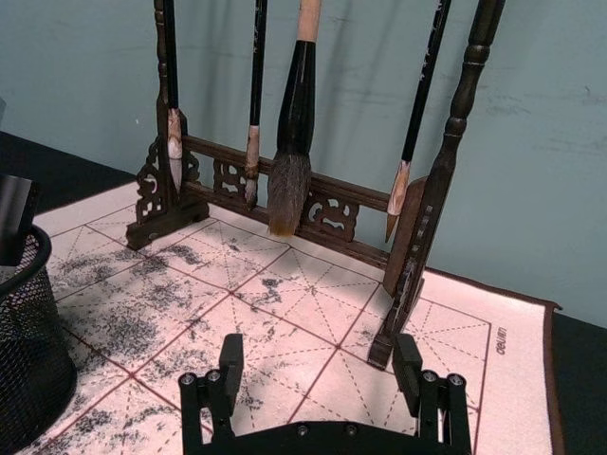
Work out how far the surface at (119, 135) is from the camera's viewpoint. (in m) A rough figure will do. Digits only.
0.53

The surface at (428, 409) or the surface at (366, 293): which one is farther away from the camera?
surface at (366, 293)

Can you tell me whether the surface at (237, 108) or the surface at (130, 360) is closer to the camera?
surface at (130, 360)

